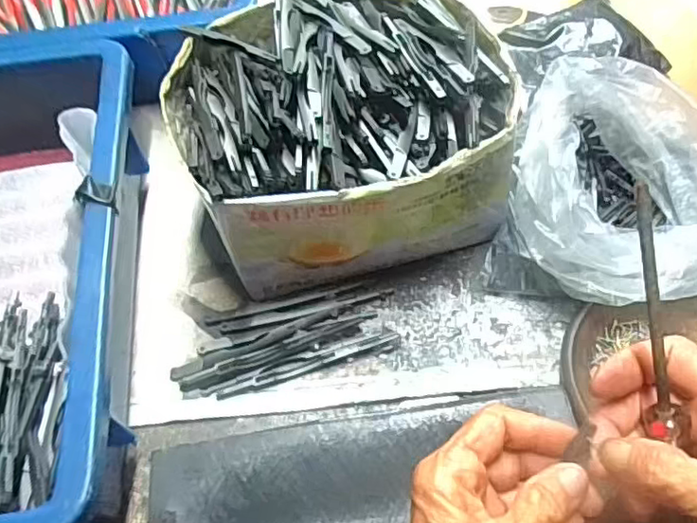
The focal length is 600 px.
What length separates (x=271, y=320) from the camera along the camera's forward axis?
35.6 cm

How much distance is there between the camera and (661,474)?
21.9 cm

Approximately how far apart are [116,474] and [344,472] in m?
0.11

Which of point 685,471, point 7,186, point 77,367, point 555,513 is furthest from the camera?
point 7,186

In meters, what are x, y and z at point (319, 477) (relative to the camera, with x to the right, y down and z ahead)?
(-0.014, 0.107, 0.301)

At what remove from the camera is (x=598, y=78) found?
332mm

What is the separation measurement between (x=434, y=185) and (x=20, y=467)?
24.3 centimetres

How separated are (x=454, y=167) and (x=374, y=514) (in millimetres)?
172

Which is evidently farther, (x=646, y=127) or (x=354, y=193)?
(x=646, y=127)

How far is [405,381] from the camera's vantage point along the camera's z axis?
0.34 m

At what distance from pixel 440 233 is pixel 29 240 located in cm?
25.7

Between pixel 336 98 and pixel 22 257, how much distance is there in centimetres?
22.5

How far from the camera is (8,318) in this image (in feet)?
1.14

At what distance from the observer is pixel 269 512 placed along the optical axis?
0.969 feet

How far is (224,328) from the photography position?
35.7cm

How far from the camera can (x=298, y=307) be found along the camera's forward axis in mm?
362

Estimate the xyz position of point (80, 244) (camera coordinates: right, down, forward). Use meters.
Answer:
(-0.131, -0.008, 0.309)

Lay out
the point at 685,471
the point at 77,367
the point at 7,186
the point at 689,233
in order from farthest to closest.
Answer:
the point at 7,186, the point at 689,233, the point at 77,367, the point at 685,471

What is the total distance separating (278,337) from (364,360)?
1.96 inches

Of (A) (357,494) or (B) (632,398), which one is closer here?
(B) (632,398)

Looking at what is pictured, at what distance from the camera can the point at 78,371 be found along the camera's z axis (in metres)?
0.27

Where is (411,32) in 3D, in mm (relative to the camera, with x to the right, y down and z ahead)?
(35, -127, 333)

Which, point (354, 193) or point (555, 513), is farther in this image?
point (354, 193)
